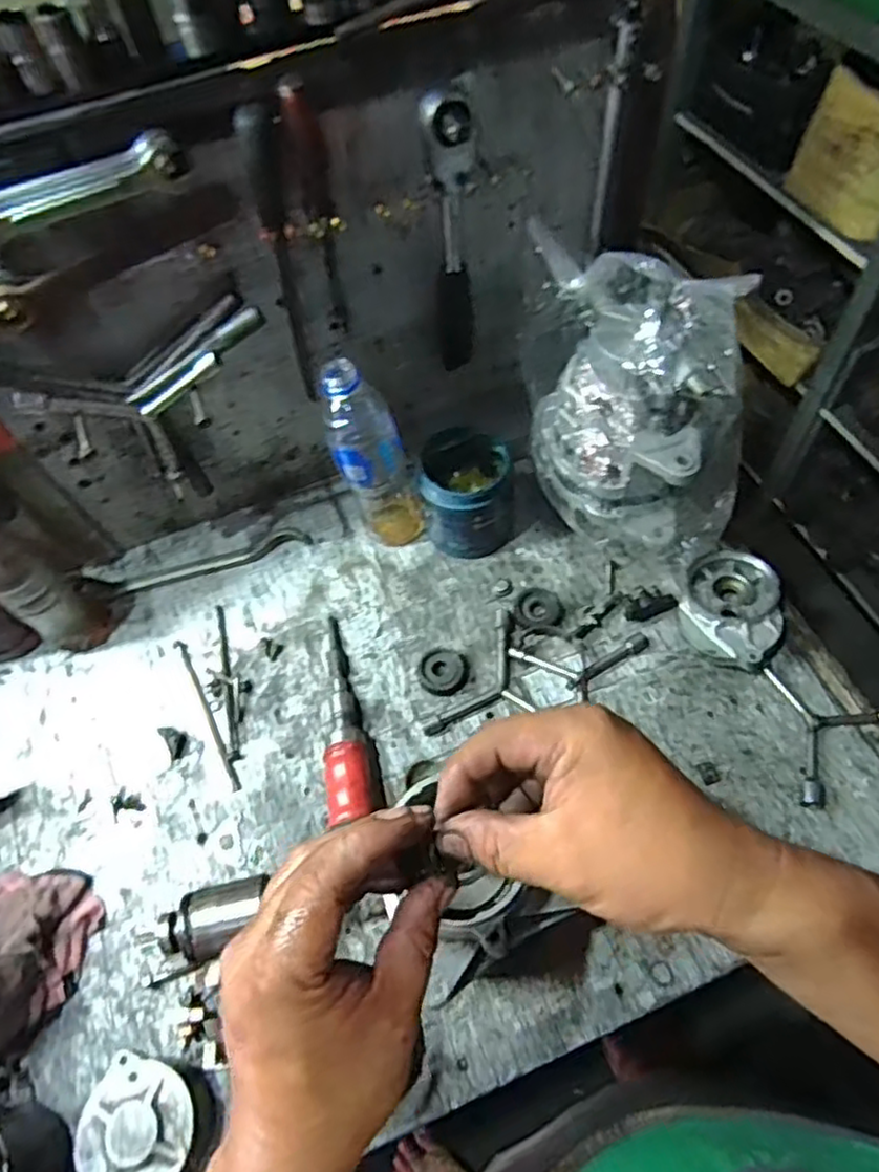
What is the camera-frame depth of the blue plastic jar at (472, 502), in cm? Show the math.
Edge pixels: (466, 427), (466, 560)
Physical size parallel to the image plane ~ 13.0 cm
Size in the image = 560 - 427 = 133 px
Focal length ~ 730 px
Distance = focal length * physical size / size in the image = 730 * 13.0 / 133 = 71.4 cm
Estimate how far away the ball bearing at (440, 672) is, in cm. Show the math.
Edge pixels: (416, 671), (470, 671)
Physical size parallel to the image plane ~ 5.0 cm
Size in the image = 470 - 416 = 54 px
Distance = focal length * physical size / size in the image = 730 * 5.0 / 54 = 67.6 cm
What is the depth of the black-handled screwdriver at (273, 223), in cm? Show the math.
Edge pixels: (250, 102), (311, 400)
Physical size parallel to the image plane ~ 24.1 cm
Size in the image = sqrt((311 - 250)**2 + (400 - 102)**2) = 304 px
Distance = focal length * physical size / size in the image = 730 * 24.1 / 304 = 57.9 cm
